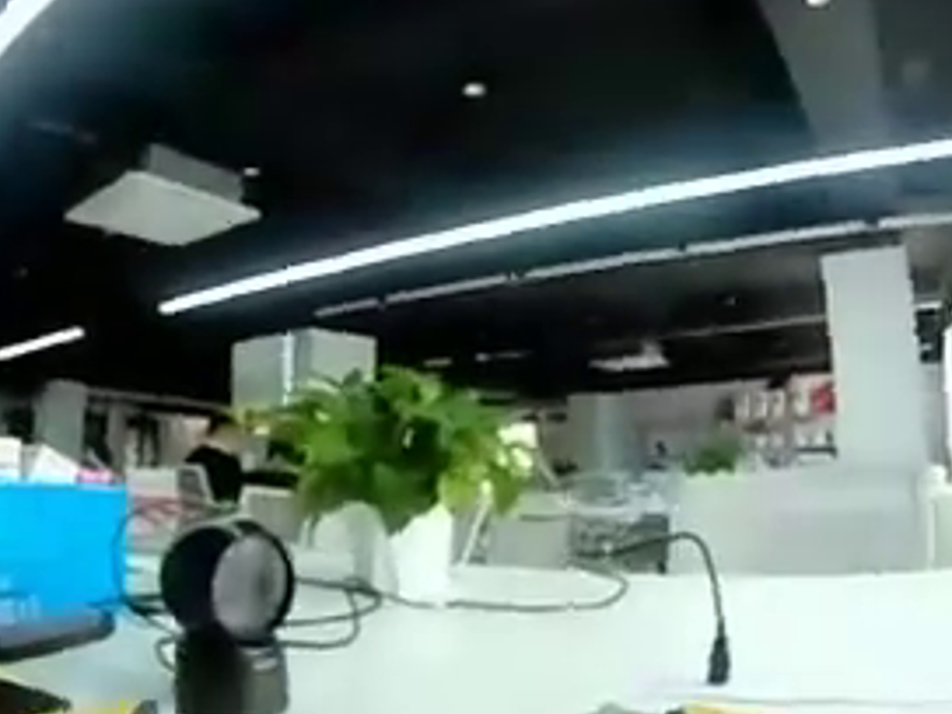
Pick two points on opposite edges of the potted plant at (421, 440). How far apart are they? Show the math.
Real size ≈ 22.5 cm
Opposite edges: (348, 510), (473, 393)
Size in the image = √((473 − 348)² + (510 − 393)²) = 171 px
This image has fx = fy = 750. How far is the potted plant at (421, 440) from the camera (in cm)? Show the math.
Distance from the camera = focal length × real size / size in the image = 750 × 22.5 / 171 = 98.7 cm
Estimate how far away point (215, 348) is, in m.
5.81
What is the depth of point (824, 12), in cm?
255.5
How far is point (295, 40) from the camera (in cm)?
298.9
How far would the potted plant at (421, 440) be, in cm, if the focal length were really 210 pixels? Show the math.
Distance from the camera = focal length × real size / size in the image = 210 × 22.5 / 171 = 27.6 cm
